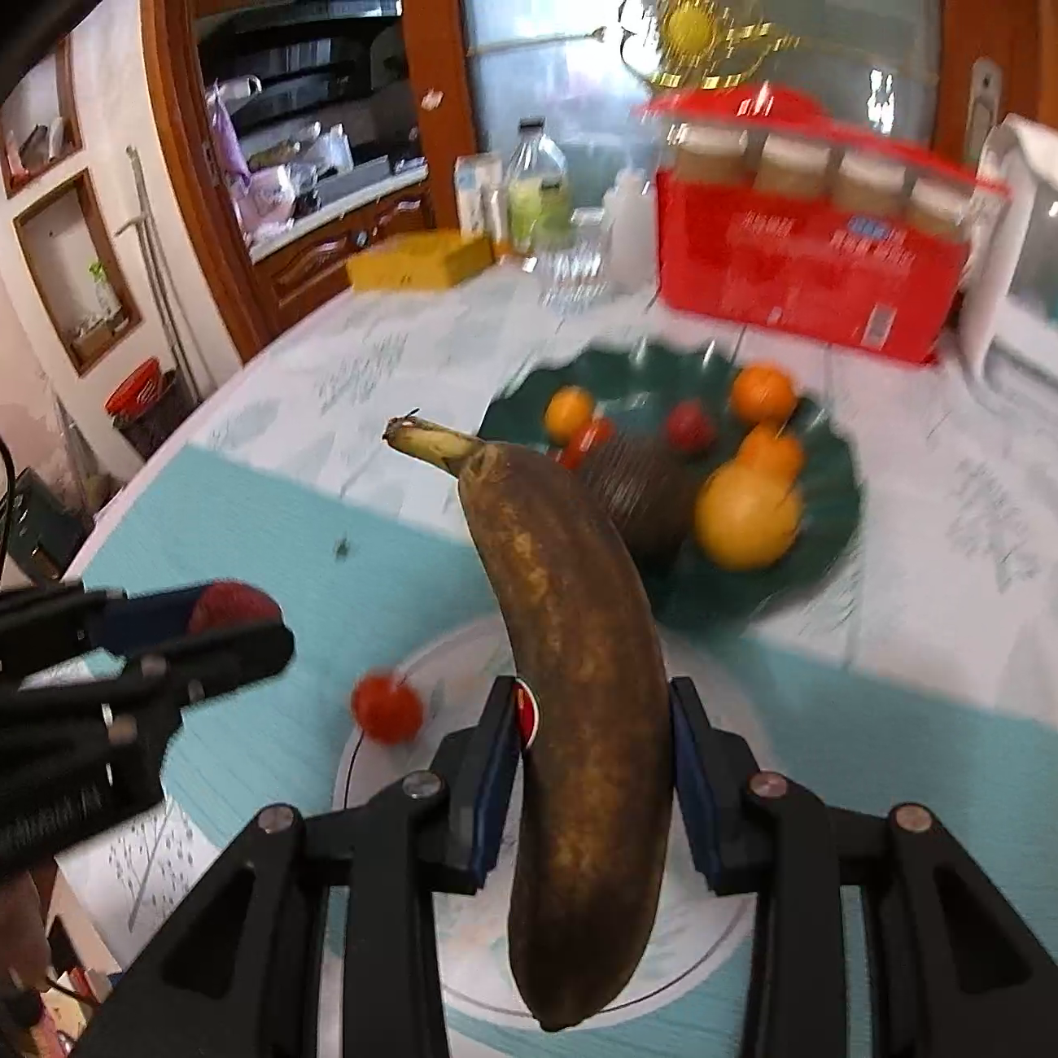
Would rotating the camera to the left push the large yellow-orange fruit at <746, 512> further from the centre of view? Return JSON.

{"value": "yes"}

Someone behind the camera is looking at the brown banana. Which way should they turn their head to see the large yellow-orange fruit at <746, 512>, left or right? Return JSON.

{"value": "right"}

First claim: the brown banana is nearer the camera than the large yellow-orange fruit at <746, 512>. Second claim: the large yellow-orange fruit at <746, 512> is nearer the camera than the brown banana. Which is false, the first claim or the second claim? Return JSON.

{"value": "the second claim"}

